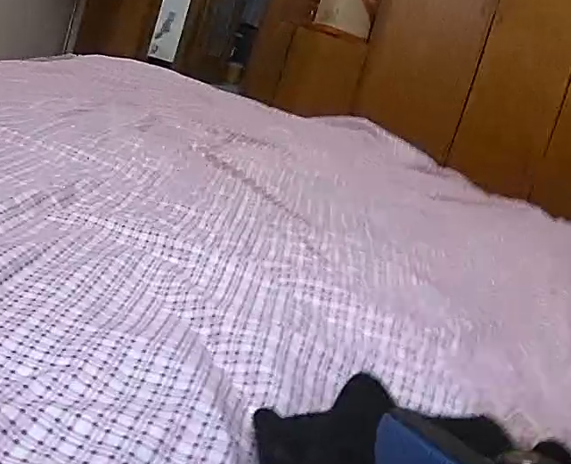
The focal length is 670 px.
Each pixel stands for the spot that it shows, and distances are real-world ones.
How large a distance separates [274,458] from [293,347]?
137mm

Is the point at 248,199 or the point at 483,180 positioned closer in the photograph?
the point at 248,199

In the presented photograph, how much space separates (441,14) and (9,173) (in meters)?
2.997

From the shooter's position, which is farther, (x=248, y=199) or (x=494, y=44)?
(x=494, y=44)

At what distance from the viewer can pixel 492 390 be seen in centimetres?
44.7

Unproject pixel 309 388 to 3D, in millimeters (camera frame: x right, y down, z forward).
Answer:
(15, 87, 367)

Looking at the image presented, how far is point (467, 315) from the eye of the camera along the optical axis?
57.2 centimetres

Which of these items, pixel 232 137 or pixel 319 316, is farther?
pixel 232 137

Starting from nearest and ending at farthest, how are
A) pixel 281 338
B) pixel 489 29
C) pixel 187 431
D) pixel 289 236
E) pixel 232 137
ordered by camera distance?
pixel 187 431, pixel 281 338, pixel 289 236, pixel 232 137, pixel 489 29

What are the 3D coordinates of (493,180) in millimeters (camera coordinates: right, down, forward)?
(1057, -265, 3250)

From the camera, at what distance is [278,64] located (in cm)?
372.7

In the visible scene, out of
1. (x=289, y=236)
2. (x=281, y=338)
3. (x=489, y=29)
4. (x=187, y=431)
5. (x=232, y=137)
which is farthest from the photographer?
(x=489, y=29)

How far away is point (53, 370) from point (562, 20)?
3.382 metres

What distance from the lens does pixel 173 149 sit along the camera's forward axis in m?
0.782

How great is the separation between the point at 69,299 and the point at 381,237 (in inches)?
16.47

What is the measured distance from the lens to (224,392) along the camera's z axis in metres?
0.334

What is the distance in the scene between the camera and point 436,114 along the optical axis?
3.227 metres

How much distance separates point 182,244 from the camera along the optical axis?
1.565 feet

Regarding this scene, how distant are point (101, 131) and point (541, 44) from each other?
115.17 inches

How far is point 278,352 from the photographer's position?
39.5 cm

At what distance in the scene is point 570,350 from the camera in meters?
0.590

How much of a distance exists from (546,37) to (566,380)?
3.025m

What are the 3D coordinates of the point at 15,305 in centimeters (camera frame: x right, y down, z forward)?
(-14.4, 3.9, 33.6)
